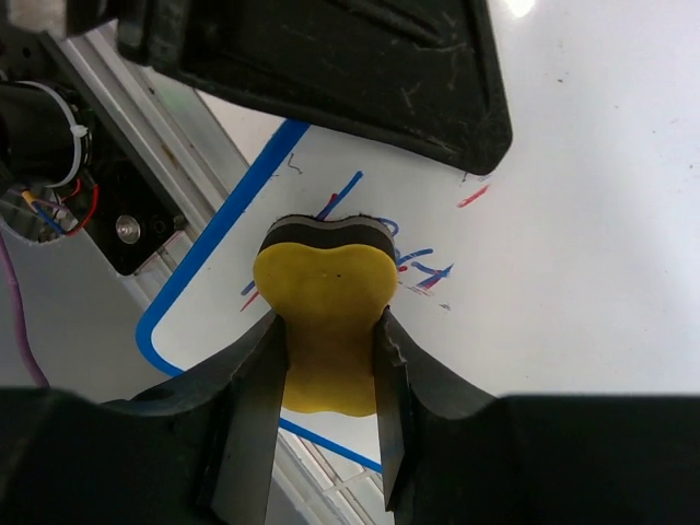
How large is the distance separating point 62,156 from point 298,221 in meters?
0.217

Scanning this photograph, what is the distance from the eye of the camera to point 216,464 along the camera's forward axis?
6.6 cm

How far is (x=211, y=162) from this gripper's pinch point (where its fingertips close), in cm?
16.8

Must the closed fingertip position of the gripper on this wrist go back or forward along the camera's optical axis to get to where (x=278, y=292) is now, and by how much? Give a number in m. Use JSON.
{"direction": "back", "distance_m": 0.027}

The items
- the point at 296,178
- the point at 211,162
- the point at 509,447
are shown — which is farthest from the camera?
the point at 211,162

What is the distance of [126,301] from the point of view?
0.324m

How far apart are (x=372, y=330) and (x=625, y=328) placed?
0.547 feet

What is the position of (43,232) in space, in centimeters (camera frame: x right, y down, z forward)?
(-23.4, -2.8, 32.2)

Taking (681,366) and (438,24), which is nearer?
(438,24)

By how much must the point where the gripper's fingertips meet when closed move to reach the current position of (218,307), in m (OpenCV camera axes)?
(-0.040, -0.003, 0.002)

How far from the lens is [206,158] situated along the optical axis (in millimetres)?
270

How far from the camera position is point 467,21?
8.7 cm

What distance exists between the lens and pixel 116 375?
0.351 m

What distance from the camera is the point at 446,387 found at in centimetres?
8.1

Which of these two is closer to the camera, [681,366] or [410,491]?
[410,491]

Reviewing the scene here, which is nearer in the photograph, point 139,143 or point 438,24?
point 438,24

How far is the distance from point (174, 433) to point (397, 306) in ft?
0.385

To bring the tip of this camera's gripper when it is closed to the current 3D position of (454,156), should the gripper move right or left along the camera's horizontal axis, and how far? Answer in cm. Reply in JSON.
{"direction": "right", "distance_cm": 3.2}

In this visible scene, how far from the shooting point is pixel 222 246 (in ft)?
0.445

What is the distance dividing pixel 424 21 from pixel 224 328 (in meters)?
0.119

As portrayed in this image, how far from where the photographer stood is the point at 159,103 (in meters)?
0.268

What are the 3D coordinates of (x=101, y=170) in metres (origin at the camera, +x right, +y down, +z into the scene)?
(-0.166, -0.066, 0.283)

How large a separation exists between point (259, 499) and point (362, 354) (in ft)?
0.164

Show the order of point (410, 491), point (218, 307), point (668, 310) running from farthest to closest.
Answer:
1. point (668, 310)
2. point (218, 307)
3. point (410, 491)

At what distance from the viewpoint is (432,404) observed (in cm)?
7.0

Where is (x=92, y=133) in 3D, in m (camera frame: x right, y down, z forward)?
(-0.166, -0.087, 0.273)

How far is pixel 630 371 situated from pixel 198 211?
27.3 cm
